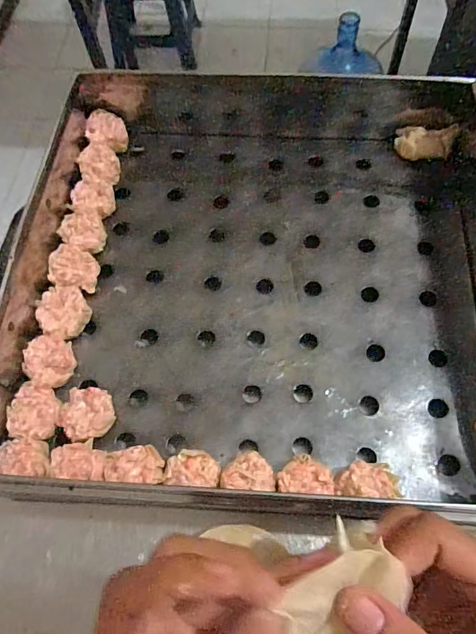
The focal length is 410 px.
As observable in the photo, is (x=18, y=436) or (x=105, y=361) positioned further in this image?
(x=105, y=361)

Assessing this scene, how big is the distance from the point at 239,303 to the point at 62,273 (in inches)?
6.32

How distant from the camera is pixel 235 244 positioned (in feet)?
1.363

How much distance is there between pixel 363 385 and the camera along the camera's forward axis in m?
0.342

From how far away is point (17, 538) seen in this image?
0.314 meters

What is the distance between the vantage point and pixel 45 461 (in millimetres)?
299

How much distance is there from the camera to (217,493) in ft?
0.923

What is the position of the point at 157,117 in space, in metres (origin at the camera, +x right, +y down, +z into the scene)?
(-0.087, -0.214, 0.488)

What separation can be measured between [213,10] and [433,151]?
7.549 feet

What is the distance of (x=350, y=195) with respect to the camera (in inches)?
16.97

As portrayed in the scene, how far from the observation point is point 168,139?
1.571 ft

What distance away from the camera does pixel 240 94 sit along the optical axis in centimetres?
49.9

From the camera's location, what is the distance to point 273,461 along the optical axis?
311 millimetres

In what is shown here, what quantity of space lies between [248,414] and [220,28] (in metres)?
2.016

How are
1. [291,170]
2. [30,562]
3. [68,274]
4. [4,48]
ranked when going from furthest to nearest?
[4,48] → [291,170] → [68,274] → [30,562]

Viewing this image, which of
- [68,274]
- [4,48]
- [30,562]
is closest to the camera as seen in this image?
[30,562]

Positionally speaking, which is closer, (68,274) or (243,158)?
(68,274)

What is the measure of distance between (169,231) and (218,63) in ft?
5.654

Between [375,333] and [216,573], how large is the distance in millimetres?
275

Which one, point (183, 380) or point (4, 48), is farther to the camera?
point (4, 48)

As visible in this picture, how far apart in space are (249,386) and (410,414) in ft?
0.443

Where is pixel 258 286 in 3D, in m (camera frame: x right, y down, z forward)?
(0.020, -0.026, 0.393)

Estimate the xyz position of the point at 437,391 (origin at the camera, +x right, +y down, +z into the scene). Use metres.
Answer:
(0.166, 0.063, 0.331)
